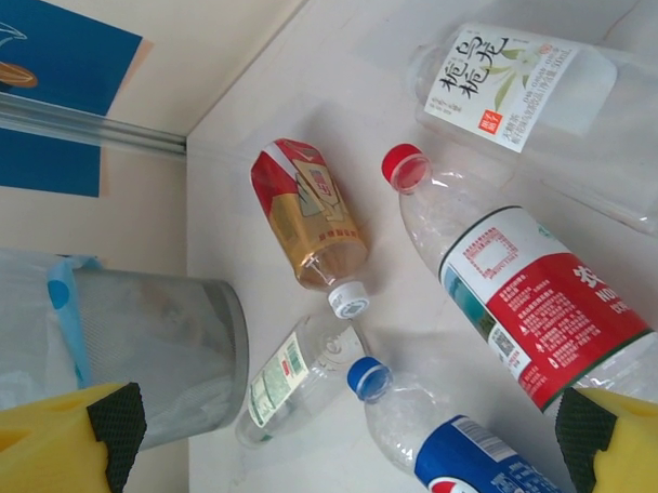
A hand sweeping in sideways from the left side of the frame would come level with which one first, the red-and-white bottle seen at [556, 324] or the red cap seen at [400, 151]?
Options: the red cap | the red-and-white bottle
the red cap
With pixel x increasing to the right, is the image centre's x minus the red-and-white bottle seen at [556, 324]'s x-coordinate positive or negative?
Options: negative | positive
negative
